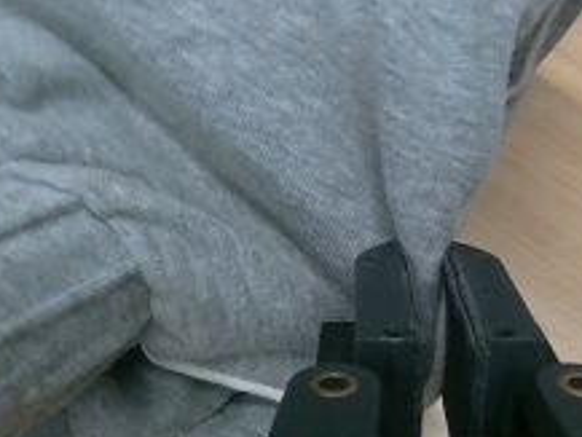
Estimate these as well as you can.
1. Of the two, the spot at (551, 400) and the spot at (213, 371), which is closest to the camera?
Options: the spot at (551, 400) | the spot at (213, 371)
the spot at (551, 400)
2. Need the closer of the spot at (535, 408) and the spot at (513, 178) to the camera.
Options: the spot at (535, 408) | the spot at (513, 178)
the spot at (535, 408)
3. Tell me how far into the scene the spot at (291, 360) sits, measured from the camera.
Options: 4 inches | 6 inches
4 inches
4. The spot at (473, 427) is how far from the camera? No need to be exact.
3 inches.
5. distance from camera to the spot at (537, 373)?
Options: 4 inches | 2 inches | 3 inches | 1 inch
3 inches
6. Roughly how far is the spot at (537, 373) from the spot at (291, 360) in the actual scene?
Options: 3 inches | 2 inches
2 inches
